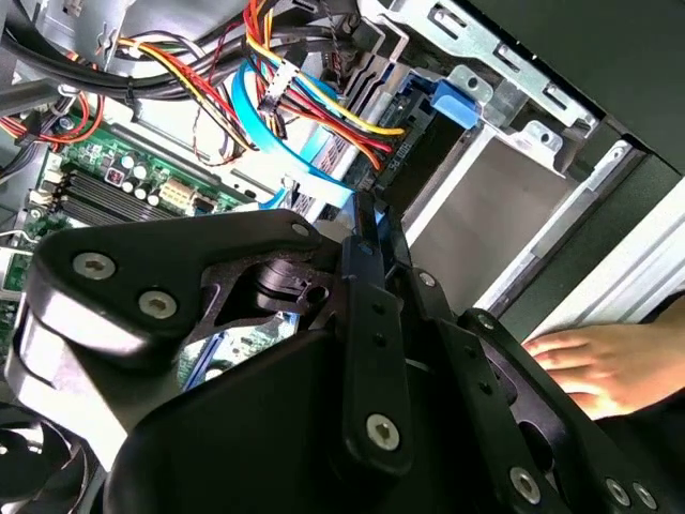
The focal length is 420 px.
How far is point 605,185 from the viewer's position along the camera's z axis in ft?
0.507

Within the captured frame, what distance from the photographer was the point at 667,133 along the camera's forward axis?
142 mm

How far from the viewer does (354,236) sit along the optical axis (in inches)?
4.87

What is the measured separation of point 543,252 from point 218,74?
0.182 m

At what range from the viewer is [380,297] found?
98 millimetres

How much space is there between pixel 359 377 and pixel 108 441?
4.1 centimetres

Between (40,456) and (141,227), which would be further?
(40,456)

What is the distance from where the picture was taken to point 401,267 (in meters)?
0.130

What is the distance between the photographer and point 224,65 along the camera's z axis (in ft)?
0.722

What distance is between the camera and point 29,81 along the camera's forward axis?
0.224 meters

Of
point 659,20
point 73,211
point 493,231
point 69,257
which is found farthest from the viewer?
point 73,211

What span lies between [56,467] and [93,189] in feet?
0.667

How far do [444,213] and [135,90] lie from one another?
0.203 metres

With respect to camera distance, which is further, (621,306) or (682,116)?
(621,306)

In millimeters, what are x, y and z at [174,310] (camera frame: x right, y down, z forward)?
(-28, 9, 71)

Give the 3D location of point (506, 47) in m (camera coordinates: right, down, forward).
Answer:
(0.051, -0.064, 0.130)

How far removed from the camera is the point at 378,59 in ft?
0.698

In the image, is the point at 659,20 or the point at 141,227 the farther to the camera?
the point at 659,20

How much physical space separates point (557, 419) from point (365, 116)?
0.124 metres

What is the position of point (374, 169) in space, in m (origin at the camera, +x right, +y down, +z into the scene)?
(0.012, -0.032, 0.159)

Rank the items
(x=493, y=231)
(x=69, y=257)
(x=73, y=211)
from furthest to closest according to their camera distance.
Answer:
(x=73, y=211), (x=493, y=231), (x=69, y=257)

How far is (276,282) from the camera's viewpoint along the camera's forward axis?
0.354 feet

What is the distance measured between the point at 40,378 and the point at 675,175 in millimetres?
195
